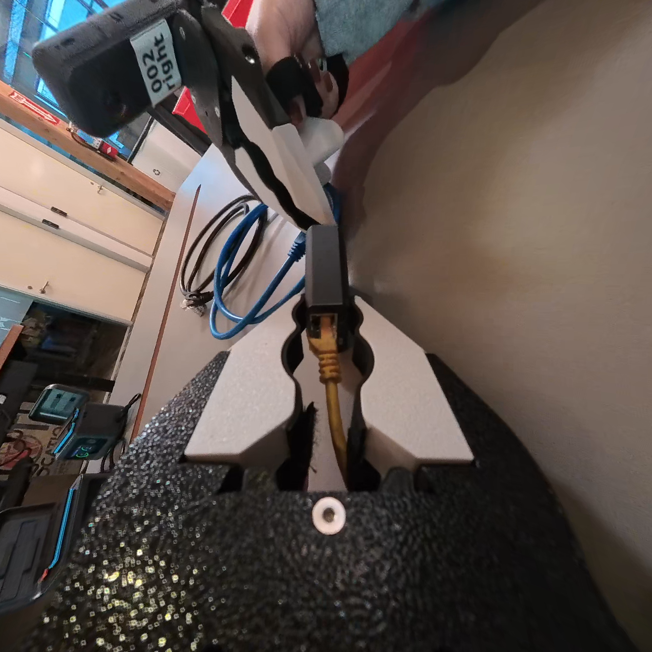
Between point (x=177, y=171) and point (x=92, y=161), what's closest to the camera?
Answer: Looks like point (x=92, y=161).
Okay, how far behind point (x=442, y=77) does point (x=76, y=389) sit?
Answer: Point (x=76, y=389) is farther by 16 centimeters.
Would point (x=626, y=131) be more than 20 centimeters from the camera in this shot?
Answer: Nope
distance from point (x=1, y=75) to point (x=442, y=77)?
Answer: It's about 636 centimeters.
